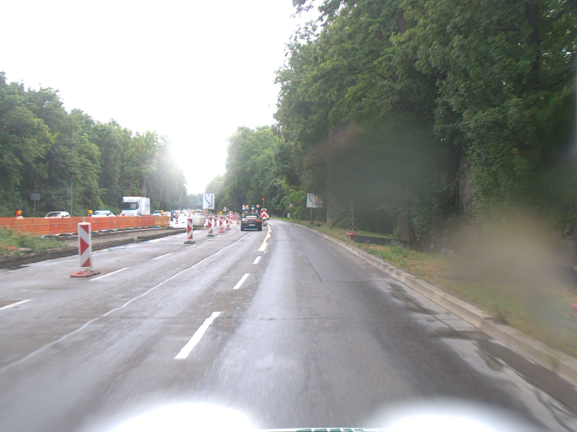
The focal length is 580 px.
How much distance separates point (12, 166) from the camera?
5605cm

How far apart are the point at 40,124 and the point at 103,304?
54805 mm

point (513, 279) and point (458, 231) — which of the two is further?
point (458, 231)

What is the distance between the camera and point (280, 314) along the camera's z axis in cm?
909

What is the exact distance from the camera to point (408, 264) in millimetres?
15205

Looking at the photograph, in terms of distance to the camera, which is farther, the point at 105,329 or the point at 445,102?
the point at 445,102

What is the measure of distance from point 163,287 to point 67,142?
188 feet

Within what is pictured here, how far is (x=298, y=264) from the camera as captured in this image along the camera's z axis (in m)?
17.7

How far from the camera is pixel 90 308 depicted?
31.1 feet

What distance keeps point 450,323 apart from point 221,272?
333 inches

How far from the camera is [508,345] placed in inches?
278

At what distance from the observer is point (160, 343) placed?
22.9 feet

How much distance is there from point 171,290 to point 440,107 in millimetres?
11615

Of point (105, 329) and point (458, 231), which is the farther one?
point (458, 231)

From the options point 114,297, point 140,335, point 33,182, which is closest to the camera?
point 140,335

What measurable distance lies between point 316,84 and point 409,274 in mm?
17220

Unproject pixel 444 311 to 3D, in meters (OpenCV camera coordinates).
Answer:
(2.54, 1.48, 9.36)

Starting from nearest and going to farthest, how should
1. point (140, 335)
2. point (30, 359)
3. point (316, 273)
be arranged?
point (30, 359) → point (140, 335) → point (316, 273)

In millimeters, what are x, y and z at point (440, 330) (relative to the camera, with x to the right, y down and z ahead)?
(2052, 1475, 7790)

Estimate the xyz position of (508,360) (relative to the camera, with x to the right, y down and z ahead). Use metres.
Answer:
(2.37, 1.49, 6.19)

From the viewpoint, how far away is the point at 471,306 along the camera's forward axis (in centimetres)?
886

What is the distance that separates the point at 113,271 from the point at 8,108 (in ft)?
156

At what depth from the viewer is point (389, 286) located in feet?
40.9
